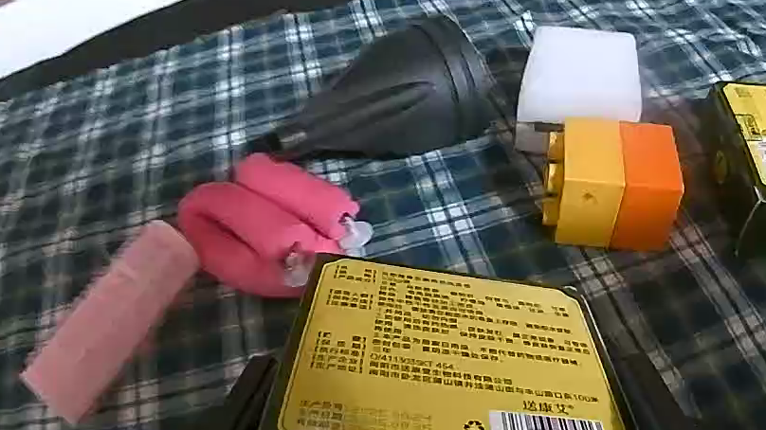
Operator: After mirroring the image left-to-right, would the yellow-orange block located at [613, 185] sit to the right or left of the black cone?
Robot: left
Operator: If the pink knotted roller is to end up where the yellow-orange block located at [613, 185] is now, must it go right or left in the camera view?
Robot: right
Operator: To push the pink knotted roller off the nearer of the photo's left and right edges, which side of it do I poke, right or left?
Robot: right
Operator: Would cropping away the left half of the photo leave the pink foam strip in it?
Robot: no
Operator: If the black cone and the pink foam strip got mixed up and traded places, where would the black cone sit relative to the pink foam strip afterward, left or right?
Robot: left
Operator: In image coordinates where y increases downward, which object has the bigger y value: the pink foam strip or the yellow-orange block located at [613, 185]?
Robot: the pink foam strip
